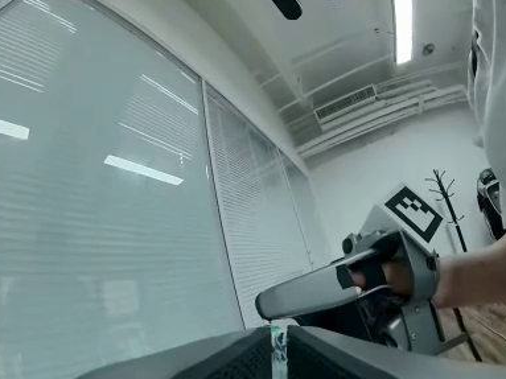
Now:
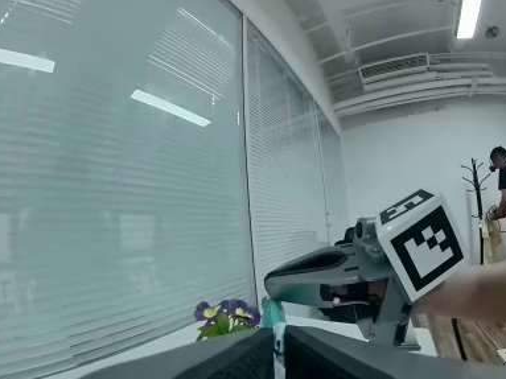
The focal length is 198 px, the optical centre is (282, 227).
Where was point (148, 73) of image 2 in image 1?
[119, 138]
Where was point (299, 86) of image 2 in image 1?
[261, 137]
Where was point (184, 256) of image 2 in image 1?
[170, 318]
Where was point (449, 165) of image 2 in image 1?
[414, 181]
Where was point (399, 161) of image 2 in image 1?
[367, 189]
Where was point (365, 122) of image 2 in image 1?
[328, 159]
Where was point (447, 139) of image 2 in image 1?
[406, 159]
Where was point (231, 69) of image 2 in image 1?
[197, 129]
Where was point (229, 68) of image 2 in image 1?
[194, 128]
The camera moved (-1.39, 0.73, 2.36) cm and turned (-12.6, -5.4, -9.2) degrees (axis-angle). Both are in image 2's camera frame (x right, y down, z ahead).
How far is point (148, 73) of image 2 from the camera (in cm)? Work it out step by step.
Same point in image 1: (119, 138)
Lens distortion: too large to triangulate
Depth by eye ≈ 43.5 cm
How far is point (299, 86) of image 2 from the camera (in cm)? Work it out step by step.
Same point in image 1: (261, 137)
Lens distortion: too large to triangulate
Depth by eye ≈ 151.5 cm
